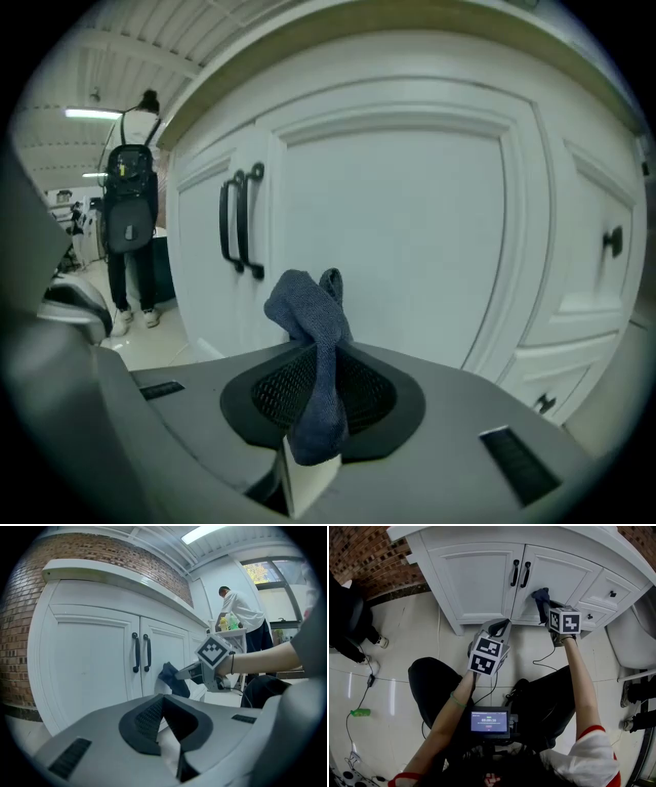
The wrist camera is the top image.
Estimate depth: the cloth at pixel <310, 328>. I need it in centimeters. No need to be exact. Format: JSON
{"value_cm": 10}
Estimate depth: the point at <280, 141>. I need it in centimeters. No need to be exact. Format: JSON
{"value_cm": 13}
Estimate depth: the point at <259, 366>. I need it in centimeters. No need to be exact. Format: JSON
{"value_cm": 6}
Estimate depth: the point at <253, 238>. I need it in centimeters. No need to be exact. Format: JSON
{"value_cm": 16}
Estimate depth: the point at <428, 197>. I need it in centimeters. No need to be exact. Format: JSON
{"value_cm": 10}
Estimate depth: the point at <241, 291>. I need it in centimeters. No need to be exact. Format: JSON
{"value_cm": 19}
